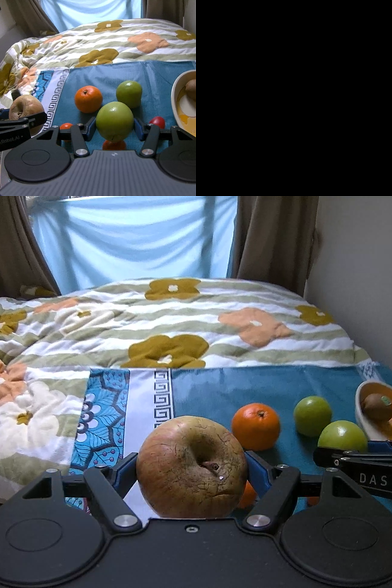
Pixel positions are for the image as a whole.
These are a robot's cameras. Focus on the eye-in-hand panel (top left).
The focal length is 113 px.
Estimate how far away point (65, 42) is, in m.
0.854
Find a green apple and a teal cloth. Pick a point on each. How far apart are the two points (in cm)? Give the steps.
Green apple: at (129, 93), depth ≈ 19.9 cm
Teal cloth: at (150, 78), depth ≈ 26.5 cm
Difference in the image plane ≈ 7.2 cm
Depth difference = 26.5 − 19.9 = 6.6 cm
Distance = √(difference in the image plane² + depth difference²) = √(7.2² + 6.6²) = 9.8 cm
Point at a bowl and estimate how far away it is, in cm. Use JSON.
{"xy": [175, 96], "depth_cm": 19.7}
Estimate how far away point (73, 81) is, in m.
0.297
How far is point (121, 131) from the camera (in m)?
0.112
